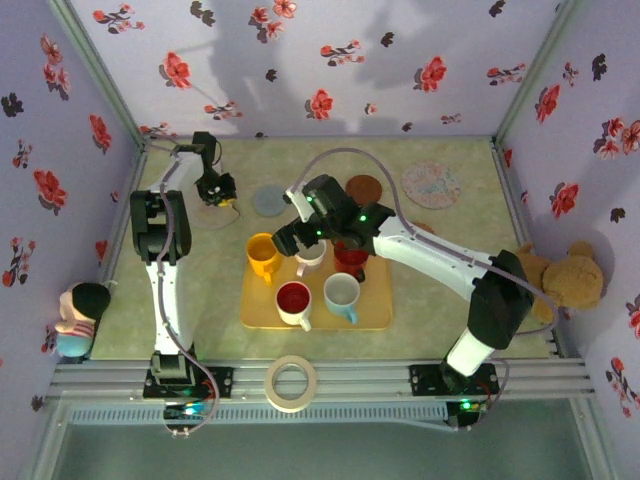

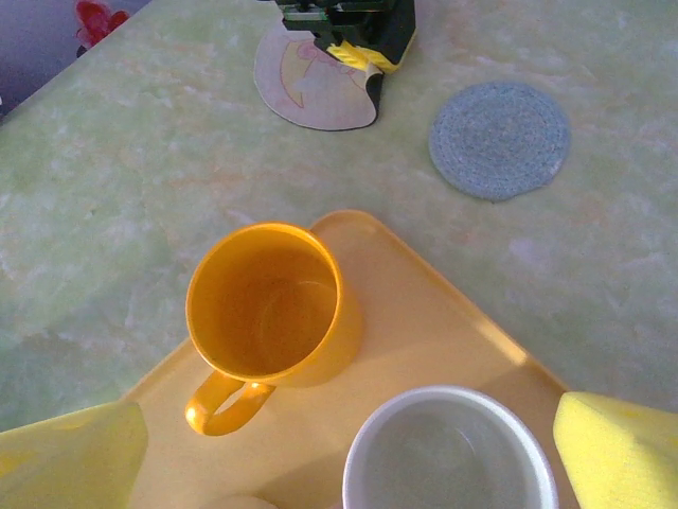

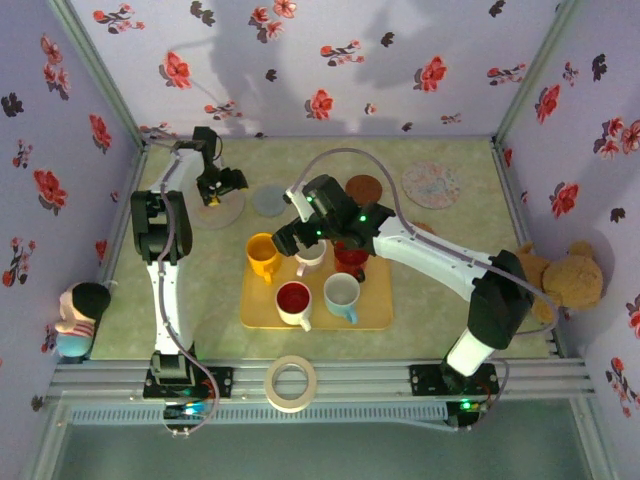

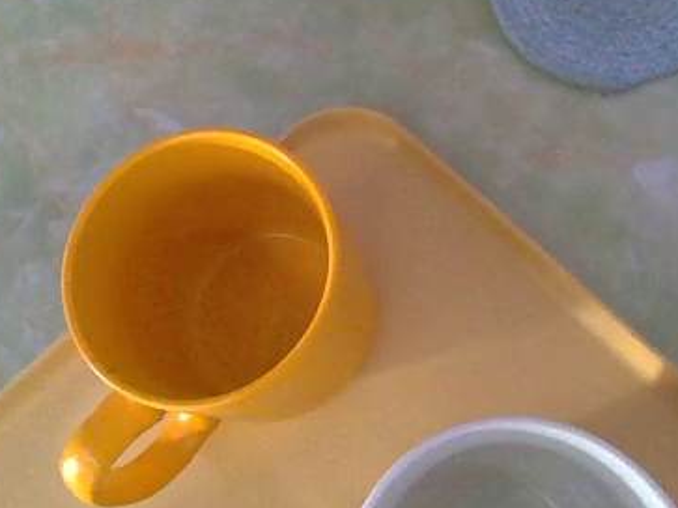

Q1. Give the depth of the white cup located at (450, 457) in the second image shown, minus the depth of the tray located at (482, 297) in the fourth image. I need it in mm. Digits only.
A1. -38

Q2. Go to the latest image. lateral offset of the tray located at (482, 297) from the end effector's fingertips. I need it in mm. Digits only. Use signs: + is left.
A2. -54

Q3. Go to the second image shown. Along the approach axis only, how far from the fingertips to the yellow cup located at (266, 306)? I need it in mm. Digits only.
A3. 183

